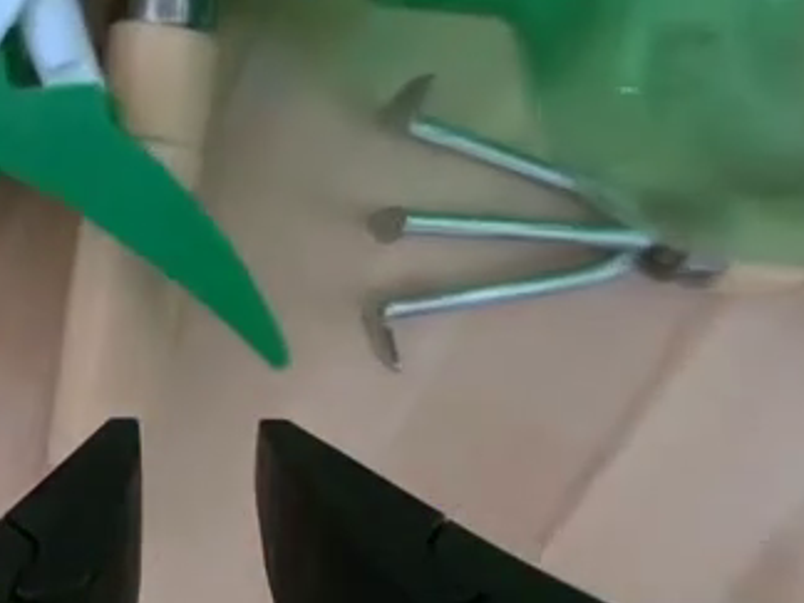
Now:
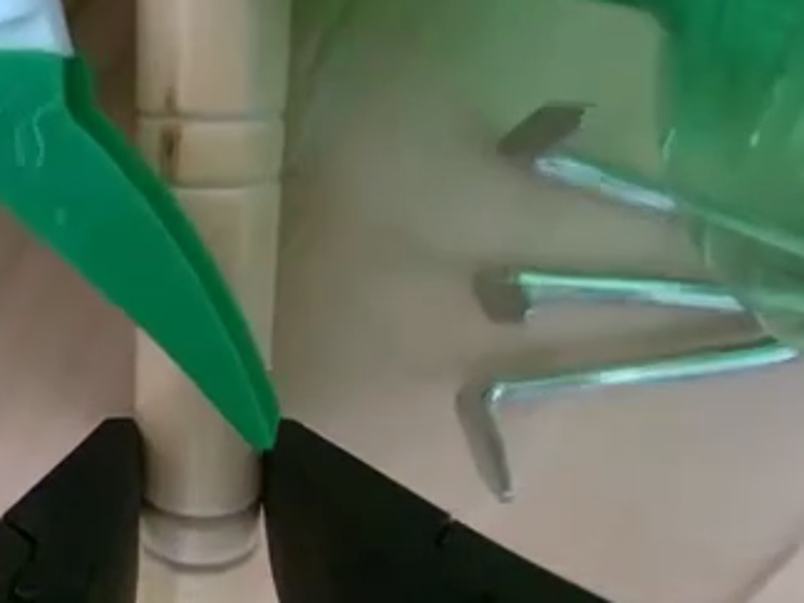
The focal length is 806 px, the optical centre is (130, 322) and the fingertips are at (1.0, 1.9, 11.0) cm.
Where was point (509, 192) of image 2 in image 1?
[389, 151]
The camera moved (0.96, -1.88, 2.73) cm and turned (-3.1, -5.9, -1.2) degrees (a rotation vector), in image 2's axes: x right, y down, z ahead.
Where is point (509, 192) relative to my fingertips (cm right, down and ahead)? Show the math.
In image 1: (389, 151)
Lens distortion: small
Corrected for the turn = (389, 151) rotated by (3.1, 5.9, 1.2) degrees = (493, 104)
Parallax in y = 104 - 192 = -88 px
Pixels from centre = 104 - 322 = -218 px
Depth = (focal length * move down - pixels from centre * move ahead) / parallax = (806 * (-1.88) - (-218) * 2.73) / (-88) = (-1515.28 - (-595.14)) / (-88) = -920.14 / (-88) = 10.5 cm
Right of the camera = (x - centre x) * depth / focal length = (509 - 130) * 10.5 / 806 = 4.9 cm
Down from the camera = (y - centre y) * depth / focal length = (192 - 322) * 10.5 / 806 = -1.7 cm
From the fingertips = (right, down, depth) - fingertips = (4.9, -1.7, 10.5) - (1.0, 1.9, 11.0) = (3.9, -3.6, -0.5) cm
Between the fingers? no
